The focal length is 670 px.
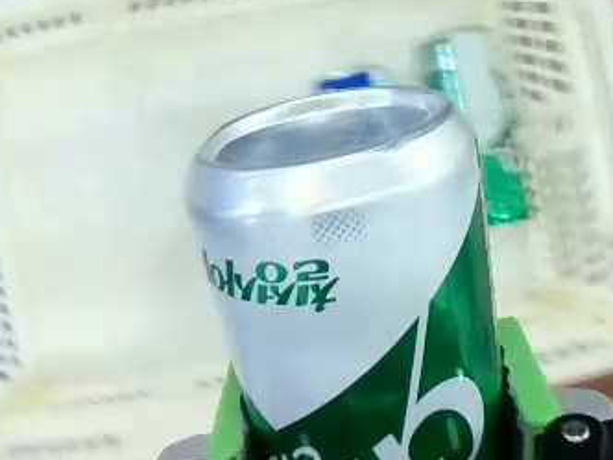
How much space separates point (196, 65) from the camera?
449 mm

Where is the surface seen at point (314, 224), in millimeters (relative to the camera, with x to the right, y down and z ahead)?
(1, -1, 96)

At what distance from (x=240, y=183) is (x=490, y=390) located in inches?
2.27

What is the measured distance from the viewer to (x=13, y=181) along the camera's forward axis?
43.4cm

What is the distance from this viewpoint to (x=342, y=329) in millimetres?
102

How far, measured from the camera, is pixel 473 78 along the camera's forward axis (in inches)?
17.47

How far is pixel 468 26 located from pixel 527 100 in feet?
0.27

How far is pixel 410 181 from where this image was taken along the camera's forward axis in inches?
3.78

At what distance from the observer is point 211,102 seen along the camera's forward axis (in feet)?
1.47

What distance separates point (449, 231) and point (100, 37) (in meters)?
0.40

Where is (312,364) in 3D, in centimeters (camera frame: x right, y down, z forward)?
(0.1, 2.2, 10.6)

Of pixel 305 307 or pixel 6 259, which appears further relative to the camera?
pixel 6 259

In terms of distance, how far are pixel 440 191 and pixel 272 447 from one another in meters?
0.06

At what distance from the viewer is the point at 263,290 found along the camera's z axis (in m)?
0.10

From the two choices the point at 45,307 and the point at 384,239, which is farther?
the point at 45,307

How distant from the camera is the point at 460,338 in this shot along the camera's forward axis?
10.7cm

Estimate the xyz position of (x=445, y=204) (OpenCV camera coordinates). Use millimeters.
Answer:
(21, -4, 100)

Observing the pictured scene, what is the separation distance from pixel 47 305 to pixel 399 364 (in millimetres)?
384

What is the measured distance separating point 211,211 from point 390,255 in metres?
0.03

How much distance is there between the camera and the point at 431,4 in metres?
0.46

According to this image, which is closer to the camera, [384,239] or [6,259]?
[384,239]
